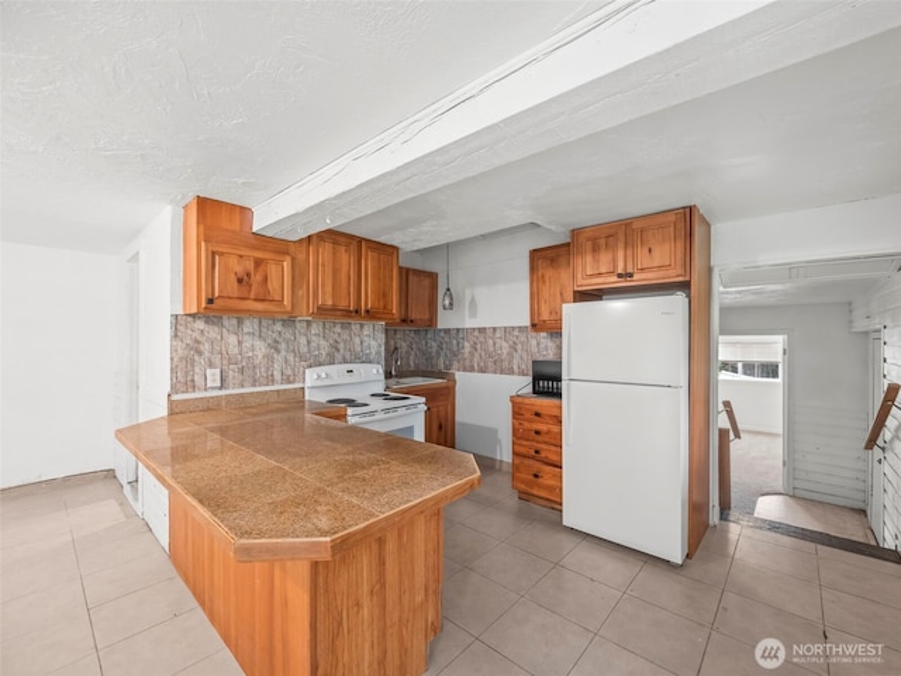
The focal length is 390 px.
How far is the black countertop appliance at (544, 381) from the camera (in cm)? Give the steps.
Endpoints: (546, 359), (546, 396)
Physical span ≈ 34.6 cm
Span in pixels = 396 − 359 = 37 px
Depth = focal length × physical span / span in pixels = 390 × 34.6 / 37 = 364.7 cm
